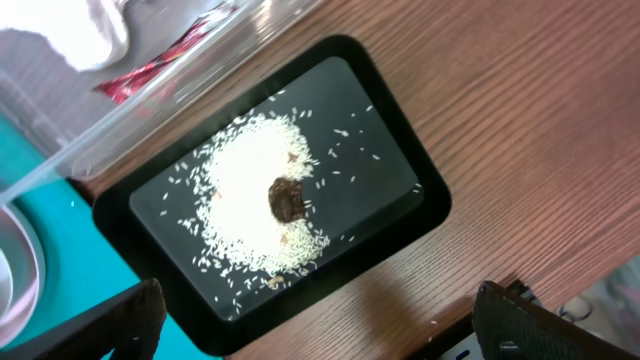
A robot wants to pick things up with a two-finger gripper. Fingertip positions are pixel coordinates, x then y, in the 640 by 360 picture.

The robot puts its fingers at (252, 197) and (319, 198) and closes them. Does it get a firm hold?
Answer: Yes

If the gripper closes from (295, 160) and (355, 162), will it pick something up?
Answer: No

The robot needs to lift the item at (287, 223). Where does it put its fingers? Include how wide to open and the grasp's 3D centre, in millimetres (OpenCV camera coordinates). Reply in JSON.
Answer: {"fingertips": [[258, 203], [317, 204]], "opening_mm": 57, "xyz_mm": [-28, 25, 312]}

